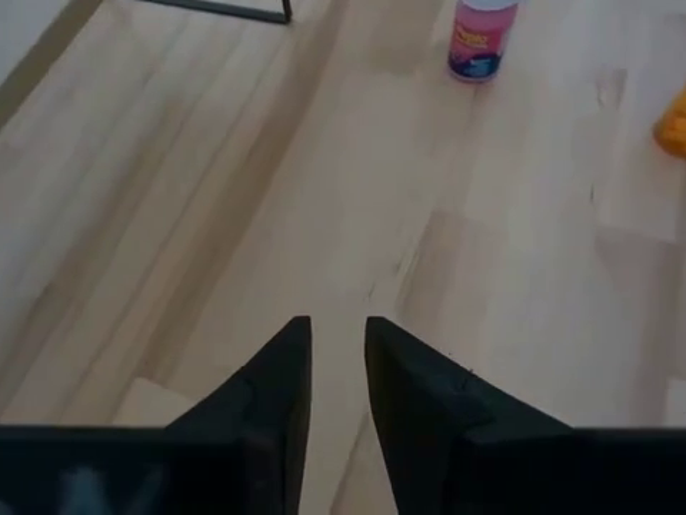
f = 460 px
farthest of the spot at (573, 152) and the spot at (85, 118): the spot at (85, 118)
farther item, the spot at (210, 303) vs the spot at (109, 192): the spot at (109, 192)
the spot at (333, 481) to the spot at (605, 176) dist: 24 centimetres
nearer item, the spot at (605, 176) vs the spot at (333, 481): the spot at (333, 481)
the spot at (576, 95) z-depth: 33 centimetres
